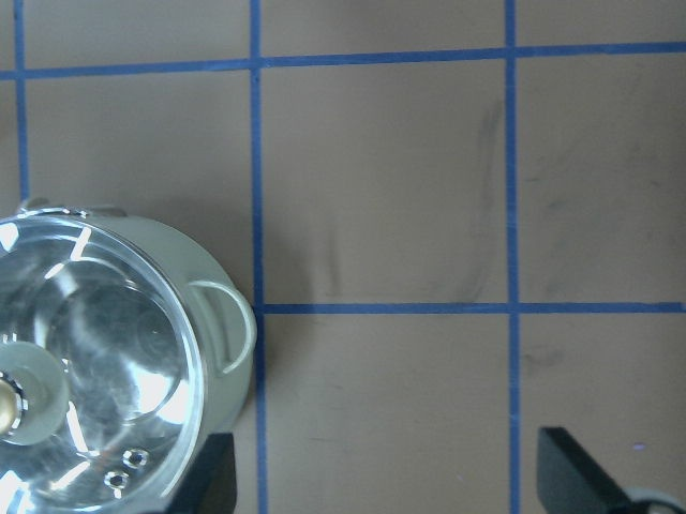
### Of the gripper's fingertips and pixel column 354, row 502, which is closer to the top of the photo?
the gripper's fingertips

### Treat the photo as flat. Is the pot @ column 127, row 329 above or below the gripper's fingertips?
above

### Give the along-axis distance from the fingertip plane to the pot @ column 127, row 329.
0.297 meters

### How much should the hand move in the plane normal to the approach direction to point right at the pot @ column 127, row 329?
left by 0.215 meters, down by 0.036 meters

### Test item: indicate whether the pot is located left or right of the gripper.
left

